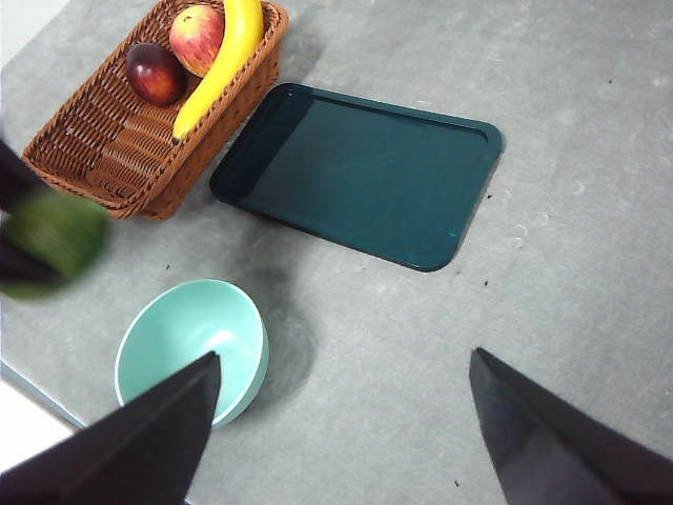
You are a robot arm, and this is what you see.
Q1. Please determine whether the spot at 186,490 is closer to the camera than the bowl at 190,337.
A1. Yep

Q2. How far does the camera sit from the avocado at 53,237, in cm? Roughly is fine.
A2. 22

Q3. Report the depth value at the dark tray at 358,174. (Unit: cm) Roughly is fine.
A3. 46

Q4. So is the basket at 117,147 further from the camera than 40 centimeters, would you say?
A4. Yep

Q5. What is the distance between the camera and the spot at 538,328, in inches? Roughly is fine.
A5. 14

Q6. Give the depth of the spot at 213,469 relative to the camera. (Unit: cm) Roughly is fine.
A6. 37

